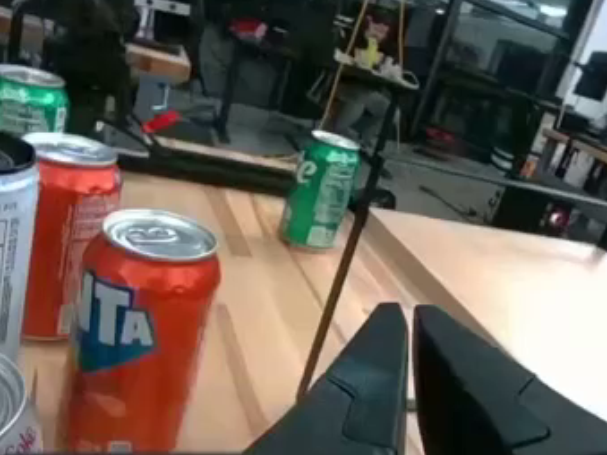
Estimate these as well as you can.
Input: If horizontal pixel positions are counted from the image's left edge, is the red can seen at (151, 273)'s value larger or smaller than the gripper's?
Output: Smaller.
Input: Which side of centre would the red can seen at (151, 273) appear on in a copy of this photo wrongly mirrored left-to-right twice, right or left?
Output: Left.
